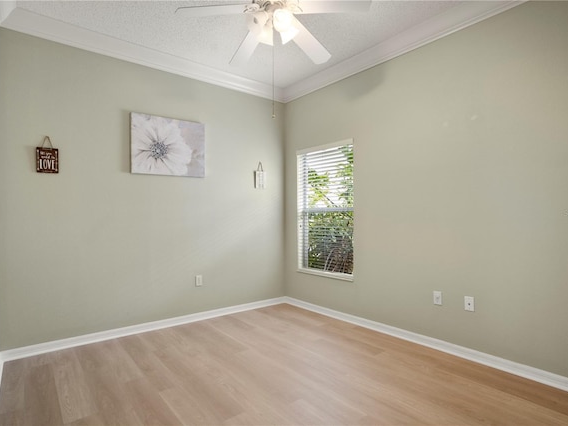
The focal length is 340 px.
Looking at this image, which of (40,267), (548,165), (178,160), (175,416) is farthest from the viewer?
(178,160)

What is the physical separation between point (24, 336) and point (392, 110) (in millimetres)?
3716

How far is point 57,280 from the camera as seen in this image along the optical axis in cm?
285

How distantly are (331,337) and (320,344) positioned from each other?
20 centimetres

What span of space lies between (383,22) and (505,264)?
2174 mm

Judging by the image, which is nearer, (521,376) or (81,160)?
(521,376)

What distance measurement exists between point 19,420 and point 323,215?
311cm

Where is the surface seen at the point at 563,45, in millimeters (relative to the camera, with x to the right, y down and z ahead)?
(1825, -1095, 2250)

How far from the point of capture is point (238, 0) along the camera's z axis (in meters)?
2.68

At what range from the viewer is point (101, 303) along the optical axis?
3.07 m

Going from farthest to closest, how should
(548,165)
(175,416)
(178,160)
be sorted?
(178,160), (548,165), (175,416)

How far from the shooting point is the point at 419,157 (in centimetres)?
303

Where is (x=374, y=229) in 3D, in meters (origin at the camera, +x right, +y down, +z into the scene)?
(0.90, 0.16, 3.40)

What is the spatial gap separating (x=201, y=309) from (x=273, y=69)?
2.78m

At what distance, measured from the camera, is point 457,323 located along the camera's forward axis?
2762 millimetres

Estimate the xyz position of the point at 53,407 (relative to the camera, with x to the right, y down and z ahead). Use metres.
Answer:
(-1.36, 1.15, 1.99)

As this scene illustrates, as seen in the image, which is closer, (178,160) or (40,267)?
(40,267)

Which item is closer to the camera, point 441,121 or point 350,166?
point 441,121

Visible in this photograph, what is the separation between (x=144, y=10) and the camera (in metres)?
2.67

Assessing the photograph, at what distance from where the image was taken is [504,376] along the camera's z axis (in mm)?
2377

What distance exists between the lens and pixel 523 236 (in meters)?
2.42

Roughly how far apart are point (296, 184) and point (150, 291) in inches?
82.6

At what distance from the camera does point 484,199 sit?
2.61 m
